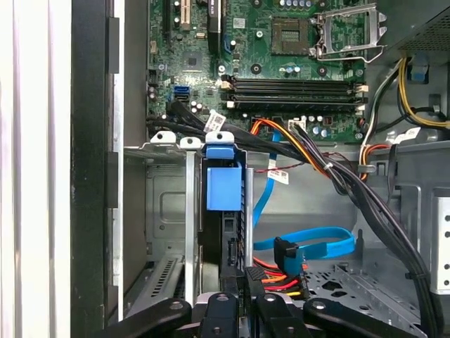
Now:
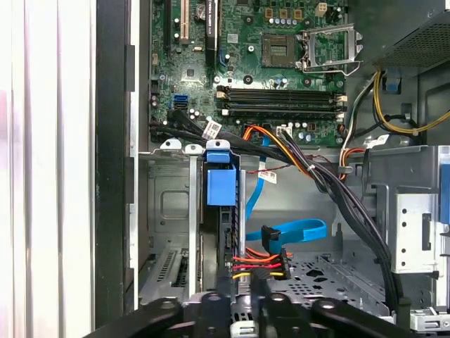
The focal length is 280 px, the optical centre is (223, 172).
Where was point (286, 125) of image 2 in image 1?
[299, 119]
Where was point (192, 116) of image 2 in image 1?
[194, 109]
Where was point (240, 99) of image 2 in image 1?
[248, 90]
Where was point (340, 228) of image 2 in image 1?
[361, 235]
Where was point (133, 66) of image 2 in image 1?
[118, 43]
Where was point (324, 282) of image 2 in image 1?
[343, 297]
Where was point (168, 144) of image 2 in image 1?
[160, 136]
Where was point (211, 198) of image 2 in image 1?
[211, 202]
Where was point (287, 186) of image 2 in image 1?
[300, 188]
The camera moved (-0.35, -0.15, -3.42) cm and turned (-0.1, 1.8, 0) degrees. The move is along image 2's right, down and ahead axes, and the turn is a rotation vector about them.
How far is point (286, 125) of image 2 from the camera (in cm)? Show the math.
Same point in image 1: (299, 119)
Lens distortion: small
Corrected for the turn = (299, 119) rotated by (0.1, -1.8, 0) degrees = (290, 119)
Shift in y = 119 - 125 = -6 px, too small to triangulate
Estimated depth ≈ 34.5 cm
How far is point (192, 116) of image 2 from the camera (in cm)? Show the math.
Same point in image 1: (194, 109)
Lens distortion: small
Corrected for the turn = (194, 109) rotated by (0.1, -1.8, 0) degrees = (185, 108)
Shift in y = 108 - 116 = -8 px, too small to triangulate
Estimated depth ≈ 33.5 cm
